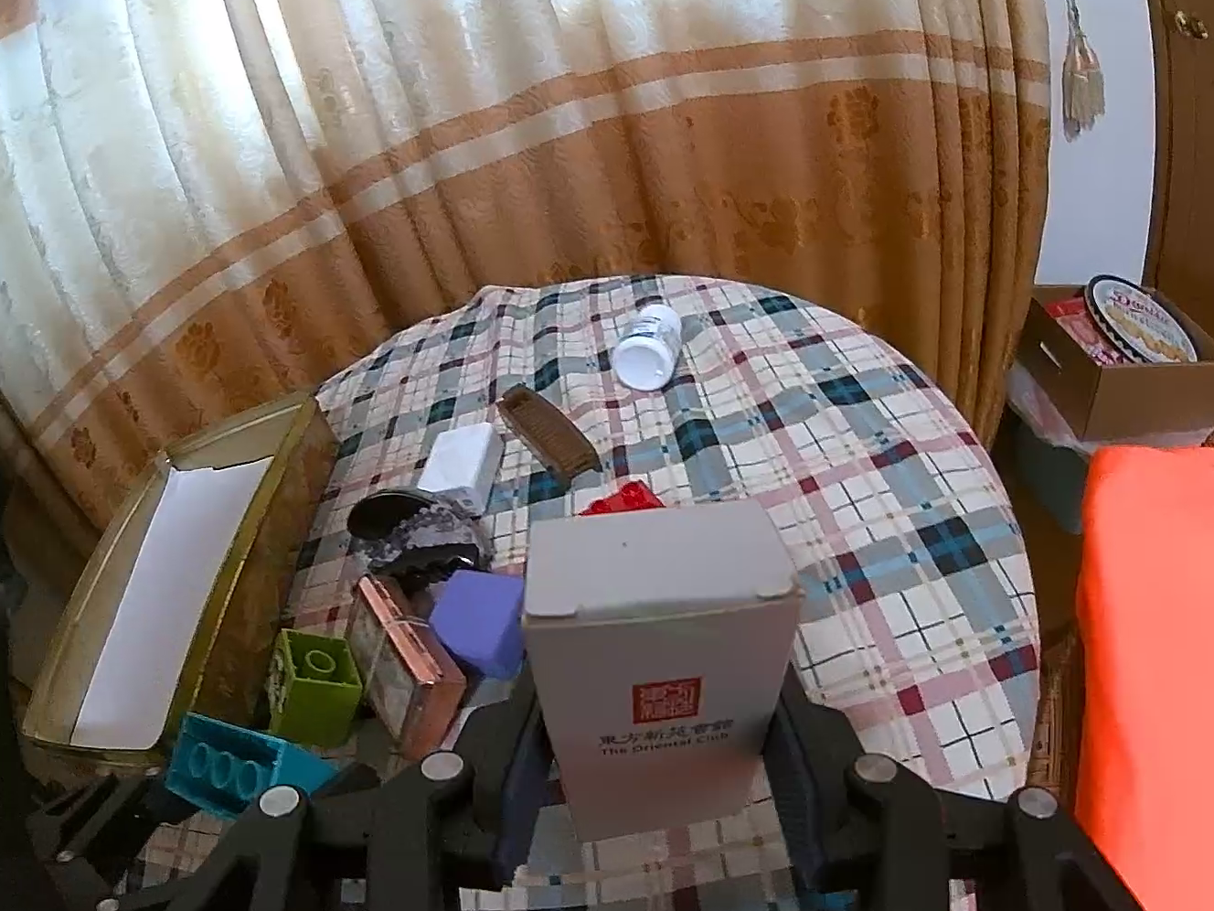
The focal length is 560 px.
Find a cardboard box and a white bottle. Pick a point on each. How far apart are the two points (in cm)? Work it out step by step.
Cardboard box: pixel (659, 620), depth ≈ 8.0 cm
White bottle: pixel (644, 360), depth ≈ 30.7 cm
Difference across the image ≈ 10.1 cm
Depth difference = 30.7 - 8.0 = 22.7 cm
Straight-line distance = sqrt(difference across the image^2 + depth difference^2) = sqrt(10.1^2 + 22.7^2) = 24.8 cm
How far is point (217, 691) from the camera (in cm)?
19.5
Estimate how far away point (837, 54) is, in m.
0.507
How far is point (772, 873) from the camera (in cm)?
13.1
